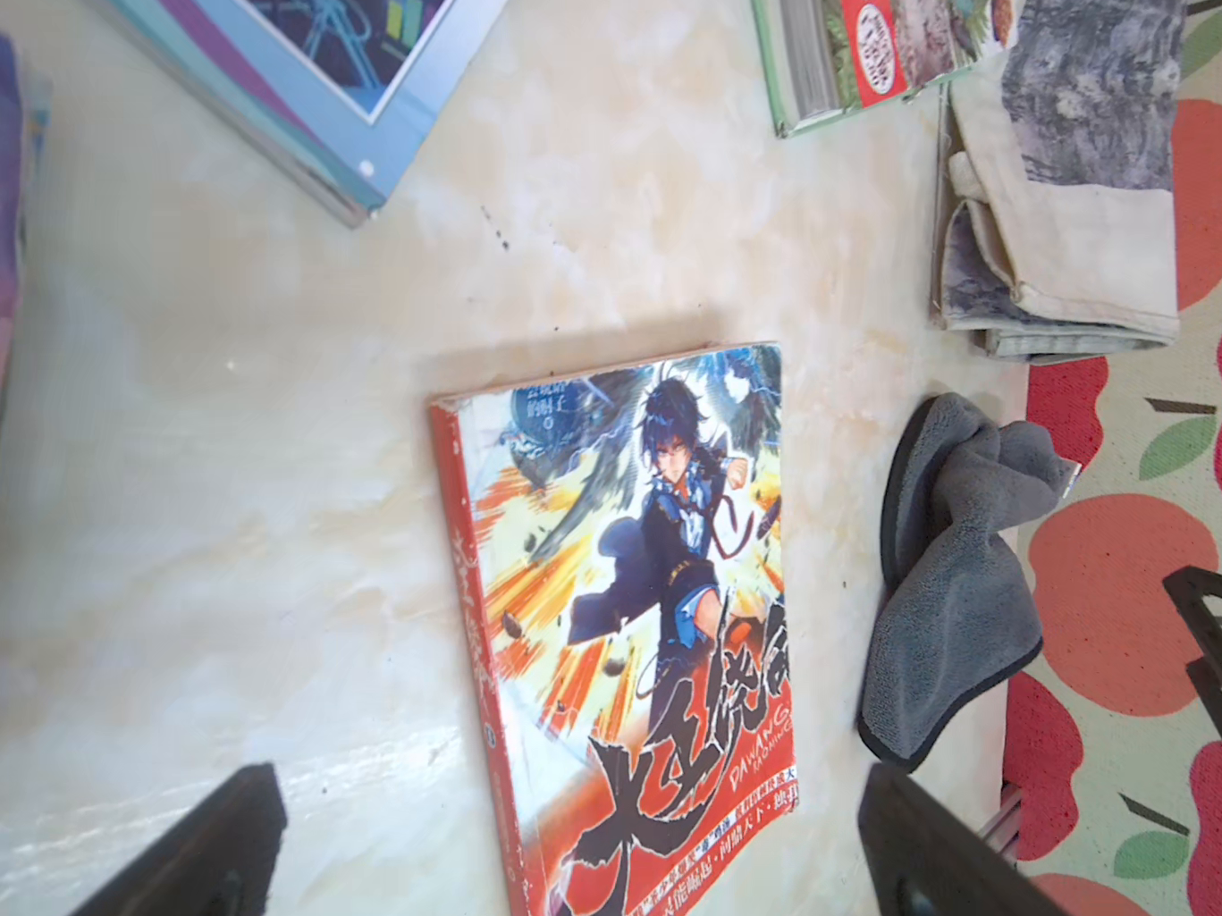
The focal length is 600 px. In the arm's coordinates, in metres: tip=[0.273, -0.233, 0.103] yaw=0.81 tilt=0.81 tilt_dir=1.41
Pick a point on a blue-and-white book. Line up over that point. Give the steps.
Blue-and-white book: at (322, 29)
Where the gripper would land: (354, 634)
Error right in the picture: about -0.008 m
Error up in the picture: about 0.144 m
Picture right, in the arm's axes = (cos(yaw), sin(yaw)) = (cos(0.81), sin(0.81)) = (0.689, 0.724)
Picture up, in the arm's axes = (-sin(yaw), cos(yaw)) = (-0.724, 0.689)
Move = error right * picture right + error up * picture up = -0.008 * (0.689, 0.724) + 0.144 * (-0.724, 0.689) = (-0.110, 0.093) m
New position = tip + move = (0.273, -0.233) + (-0.110, 0.093) = (0.163, -0.140) m
Length of the move = sqrt((-0.110)^2 + 0.093^2) = 0.144 m
Lined up to begin with (within 0.02 m)? 0.144 >= 0.02, so no
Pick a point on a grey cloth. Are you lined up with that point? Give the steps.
Grey cloth: at (977, 480)
Where the gripper would land: (354, 634)
Error right in the picture: about 0.363 m
Error up in the picture: about 0.020 m
Picture right, in the arm's axes = (cos(yaw), sin(yaw)) = (cos(0.81), sin(0.81)) = (0.689, 0.724)
Picture up, in the arm's axes = (-sin(yaw), cos(yaw)) = (-0.724, 0.689)
Move = error right * picture right + error up * picture up = 0.363 * (0.689, 0.724) + 0.020 * (-0.724, 0.689) = (0.236, 0.277) m
New position = tip + move = (0.273, -0.233) + (0.236, 0.277) = (0.509, 0.044) m
Length of the move = sqrt(0.236^2 + 0.277^2) = 0.364 m
Lined up (within 0.02 m)? 0.364 >= 0.02, so no
